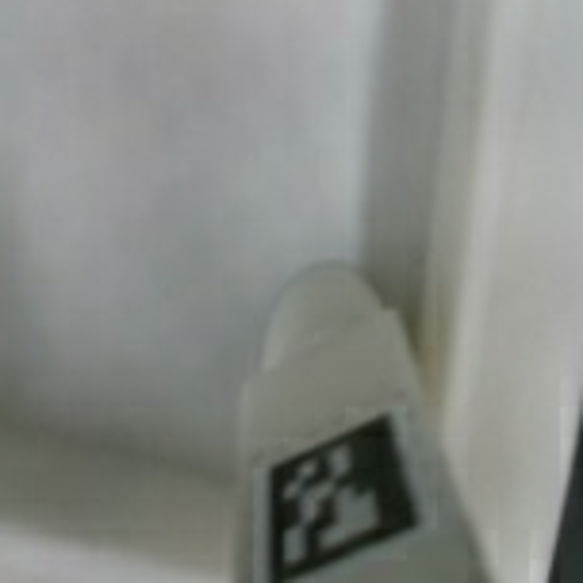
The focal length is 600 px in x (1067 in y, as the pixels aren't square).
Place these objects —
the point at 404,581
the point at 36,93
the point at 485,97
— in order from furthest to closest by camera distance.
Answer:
the point at 36,93, the point at 485,97, the point at 404,581

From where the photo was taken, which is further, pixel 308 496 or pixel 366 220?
pixel 366 220

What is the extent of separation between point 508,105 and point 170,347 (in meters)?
0.080

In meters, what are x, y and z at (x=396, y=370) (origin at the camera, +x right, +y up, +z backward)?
(0.018, -0.008, -0.103)

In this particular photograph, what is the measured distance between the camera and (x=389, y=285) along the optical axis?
0.142 meters

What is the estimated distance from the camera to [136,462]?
0.146 m

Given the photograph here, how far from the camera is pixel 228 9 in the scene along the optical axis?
0.132m

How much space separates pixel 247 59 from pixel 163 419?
2.06 inches

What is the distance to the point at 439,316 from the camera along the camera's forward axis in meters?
0.128

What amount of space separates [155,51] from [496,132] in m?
0.071

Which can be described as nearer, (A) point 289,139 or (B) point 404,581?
(B) point 404,581

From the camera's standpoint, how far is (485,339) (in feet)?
0.385

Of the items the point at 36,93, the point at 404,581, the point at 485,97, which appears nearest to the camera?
the point at 404,581

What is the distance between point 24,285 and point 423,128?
0.306 ft

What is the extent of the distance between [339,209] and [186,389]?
0.044 meters

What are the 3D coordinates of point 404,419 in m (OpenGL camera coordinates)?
(0.017, -0.011, -0.093)

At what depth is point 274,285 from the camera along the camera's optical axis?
0.142 m

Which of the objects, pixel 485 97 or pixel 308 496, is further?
pixel 485 97

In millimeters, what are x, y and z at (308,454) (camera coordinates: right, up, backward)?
(3, -14, -93)

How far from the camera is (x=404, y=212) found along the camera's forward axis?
0.460 feet

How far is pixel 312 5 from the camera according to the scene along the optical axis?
0.434 ft

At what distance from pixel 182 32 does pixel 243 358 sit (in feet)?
0.144

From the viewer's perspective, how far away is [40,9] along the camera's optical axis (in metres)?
0.131
